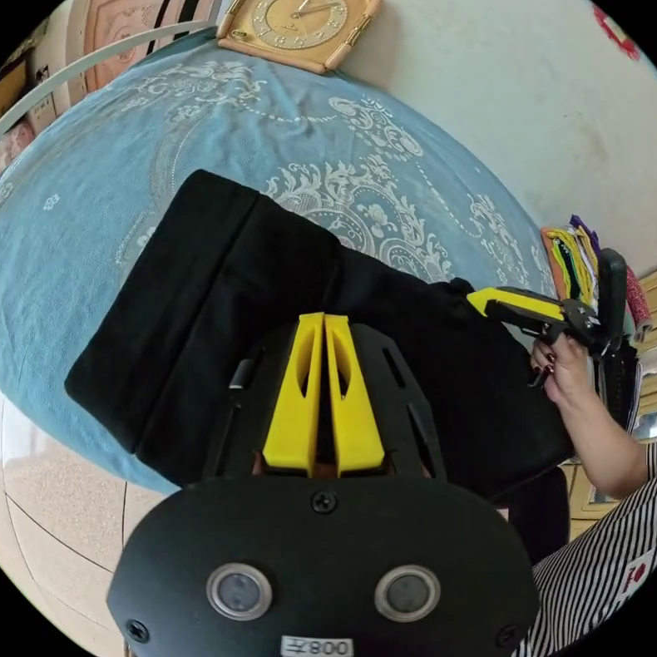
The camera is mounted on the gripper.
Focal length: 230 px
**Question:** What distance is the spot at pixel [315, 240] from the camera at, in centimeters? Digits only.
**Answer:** 20.0

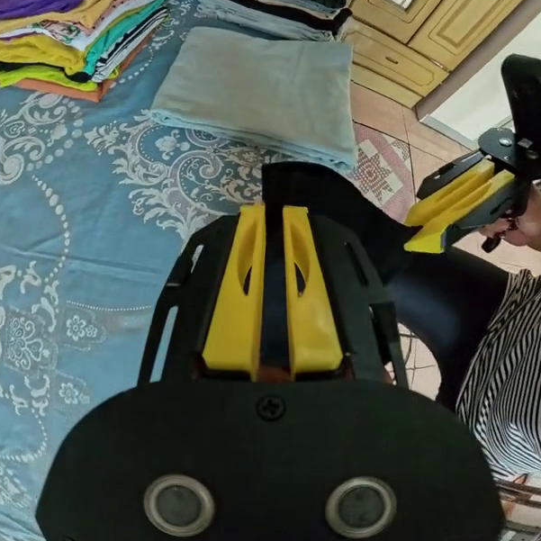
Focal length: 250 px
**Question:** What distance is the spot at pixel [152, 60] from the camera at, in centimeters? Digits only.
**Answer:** 40.7

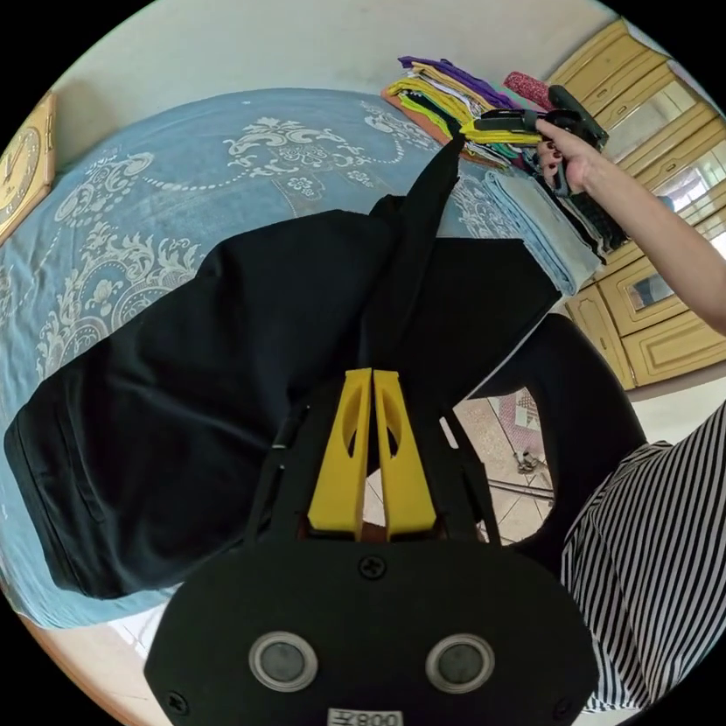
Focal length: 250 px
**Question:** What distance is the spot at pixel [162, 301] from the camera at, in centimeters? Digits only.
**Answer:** 21.6

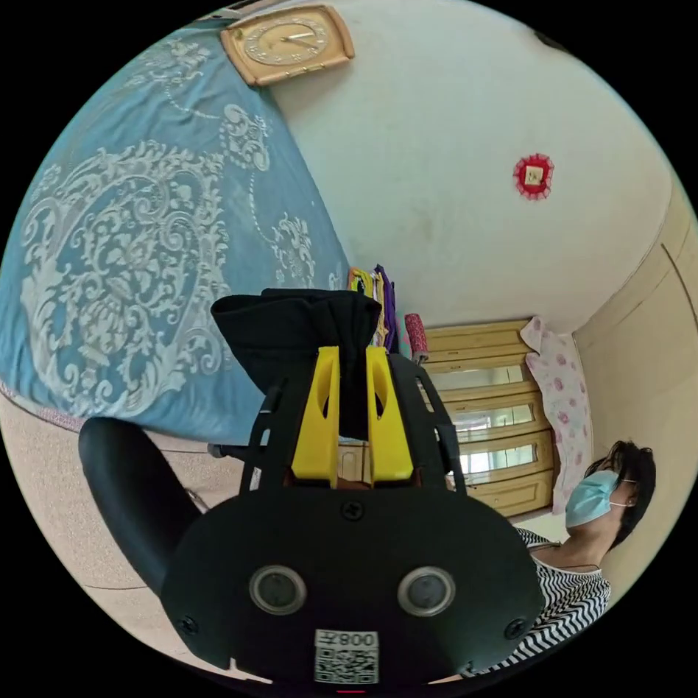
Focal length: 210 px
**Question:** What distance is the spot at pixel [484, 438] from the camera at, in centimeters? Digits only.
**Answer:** 158.3

